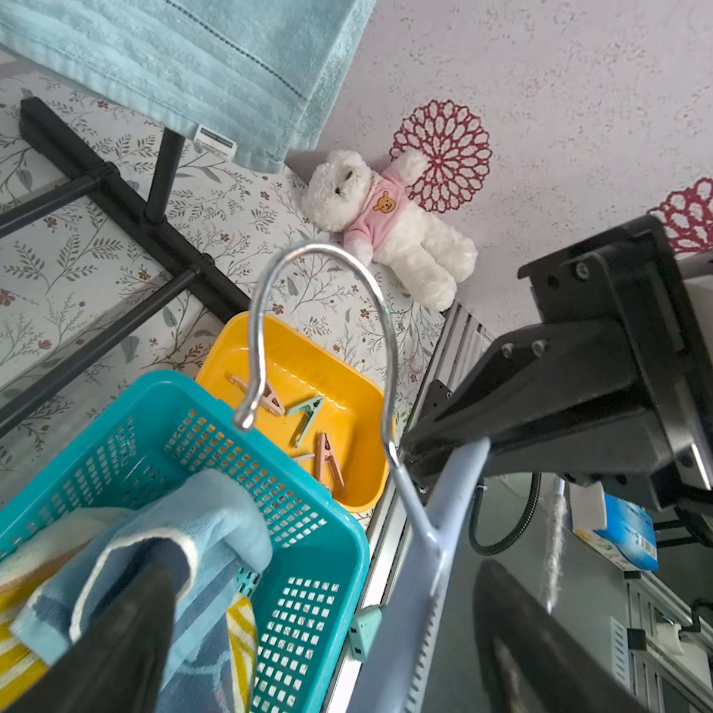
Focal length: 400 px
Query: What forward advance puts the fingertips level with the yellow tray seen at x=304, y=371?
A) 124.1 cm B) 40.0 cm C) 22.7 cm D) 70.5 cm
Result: B
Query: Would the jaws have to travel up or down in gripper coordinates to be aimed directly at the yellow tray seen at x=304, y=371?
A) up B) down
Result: B
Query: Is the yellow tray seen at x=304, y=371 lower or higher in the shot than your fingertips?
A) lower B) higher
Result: B
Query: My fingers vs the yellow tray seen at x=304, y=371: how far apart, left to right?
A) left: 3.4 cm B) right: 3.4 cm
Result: A
